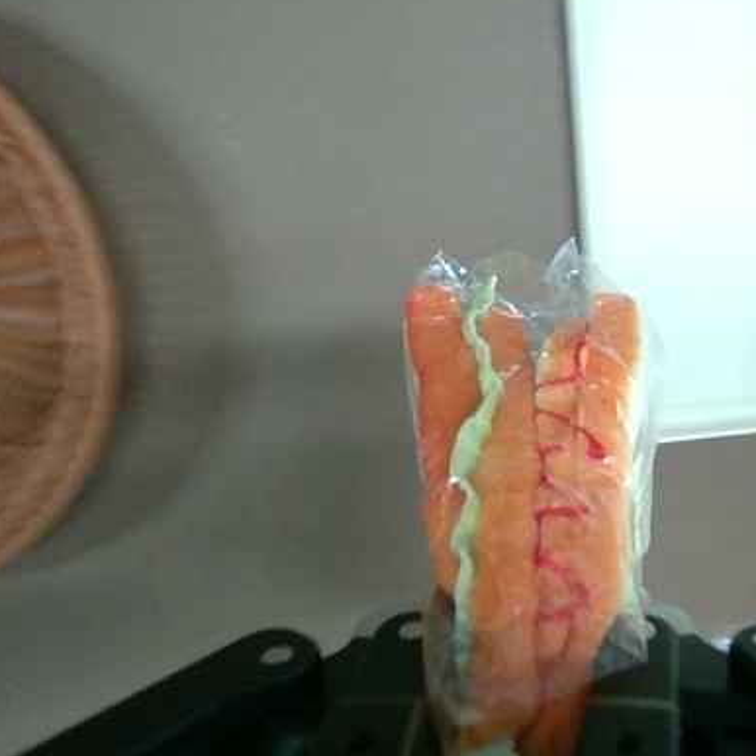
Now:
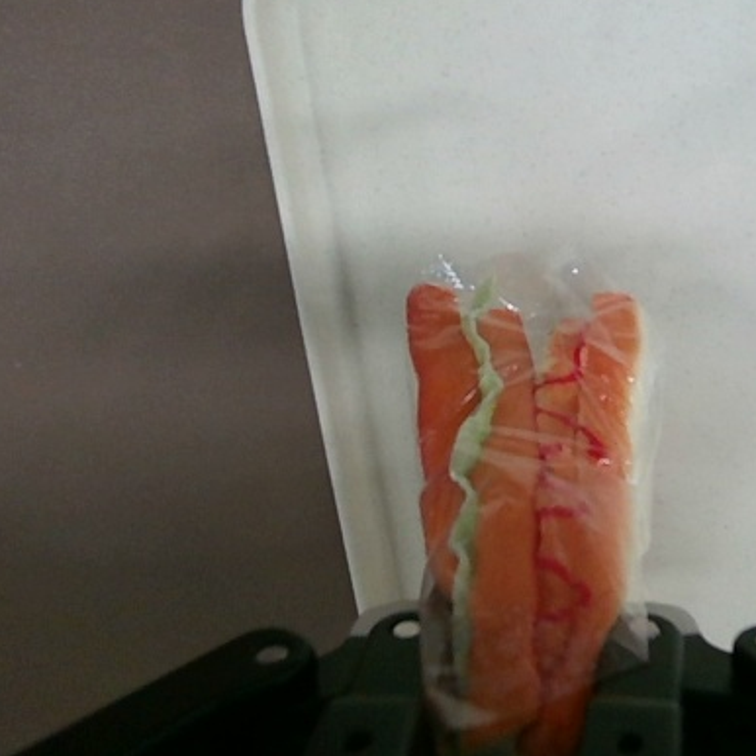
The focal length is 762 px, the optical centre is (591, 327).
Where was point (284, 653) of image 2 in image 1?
on the gripper
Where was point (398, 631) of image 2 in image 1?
on the gripper
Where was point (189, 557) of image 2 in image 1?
hidden
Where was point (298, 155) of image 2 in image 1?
[577, 73]
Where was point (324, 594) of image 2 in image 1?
hidden
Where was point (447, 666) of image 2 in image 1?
on the gripper
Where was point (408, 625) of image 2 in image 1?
on the gripper
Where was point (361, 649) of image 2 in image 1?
on the gripper
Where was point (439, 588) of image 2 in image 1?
on the gripper
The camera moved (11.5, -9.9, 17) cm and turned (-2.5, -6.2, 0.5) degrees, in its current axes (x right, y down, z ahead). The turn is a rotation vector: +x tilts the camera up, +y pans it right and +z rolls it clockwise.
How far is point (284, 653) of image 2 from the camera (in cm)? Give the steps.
Same point in image 1: it moves with the camera, so can't triangulate
Depth: about 11.3 cm
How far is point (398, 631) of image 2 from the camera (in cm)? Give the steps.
Same point in image 1: it moves with the camera, so can't triangulate
Depth: about 11.8 cm
